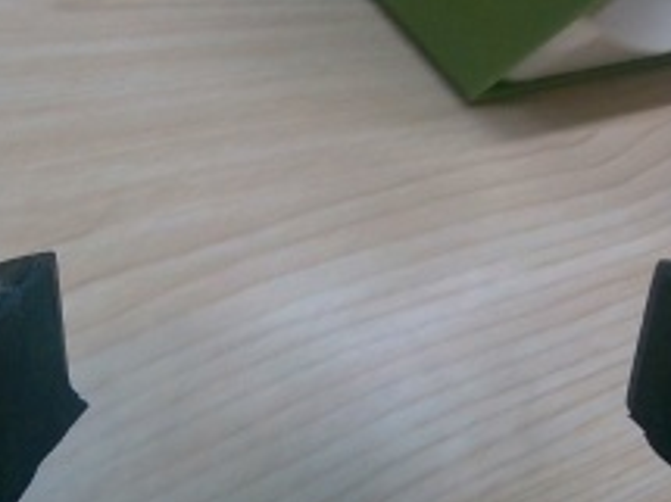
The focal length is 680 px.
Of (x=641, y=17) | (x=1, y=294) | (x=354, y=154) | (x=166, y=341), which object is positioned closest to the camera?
(x=1, y=294)

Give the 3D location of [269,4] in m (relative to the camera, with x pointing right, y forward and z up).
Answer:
(-0.023, 0.233, 0.084)

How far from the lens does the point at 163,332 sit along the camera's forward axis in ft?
0.47

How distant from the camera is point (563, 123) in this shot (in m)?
0.23

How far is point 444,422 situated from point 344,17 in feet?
0.50

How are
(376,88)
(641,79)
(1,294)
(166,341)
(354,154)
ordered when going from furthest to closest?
(641,79) → (376,88) → (354,154) → (166,341) → (1,294)

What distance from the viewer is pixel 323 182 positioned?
0.605 ft

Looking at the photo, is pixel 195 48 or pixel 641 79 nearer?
pixel 195 48

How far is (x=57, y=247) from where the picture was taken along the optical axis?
0.15 metres

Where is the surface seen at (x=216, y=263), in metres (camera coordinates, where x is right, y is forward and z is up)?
(-0.028, 0.159, -0.003)

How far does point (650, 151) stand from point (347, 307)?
0.424 ft

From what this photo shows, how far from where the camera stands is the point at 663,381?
0.09 metres

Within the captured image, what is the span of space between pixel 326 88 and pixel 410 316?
84mm

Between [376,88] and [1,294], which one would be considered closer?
[1,294]

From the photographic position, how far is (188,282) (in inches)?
6.06

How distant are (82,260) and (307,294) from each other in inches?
2.06

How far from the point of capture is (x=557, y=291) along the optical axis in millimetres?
179

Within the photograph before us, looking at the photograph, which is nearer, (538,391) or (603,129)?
(538,391)

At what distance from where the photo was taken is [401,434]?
0.14 m

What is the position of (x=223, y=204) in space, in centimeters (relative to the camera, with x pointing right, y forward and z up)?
(-2.9, 17.1, 1.2)

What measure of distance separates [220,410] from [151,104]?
9.5 cm

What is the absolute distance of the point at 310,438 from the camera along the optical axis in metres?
0.14

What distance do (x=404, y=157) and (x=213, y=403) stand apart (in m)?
0.10
